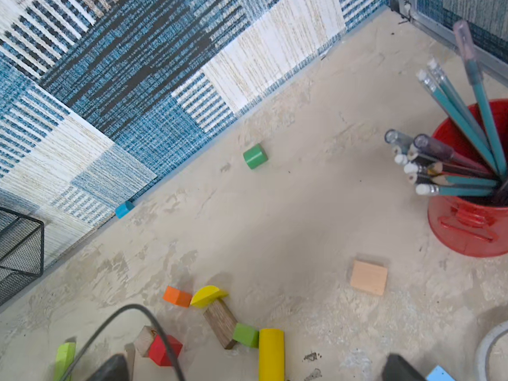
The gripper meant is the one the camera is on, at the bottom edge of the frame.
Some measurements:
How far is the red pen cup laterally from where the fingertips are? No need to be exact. Relative to the jaws, the side-to-side position of the red pen cup is 0.19 m right.
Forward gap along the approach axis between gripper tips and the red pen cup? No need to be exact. The approach-axis offset between the TCP and the red pen cup is 0.15 m.
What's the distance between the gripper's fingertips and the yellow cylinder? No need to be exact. The separation between the fingertips and the yellow cylinder measures 0.26 m.
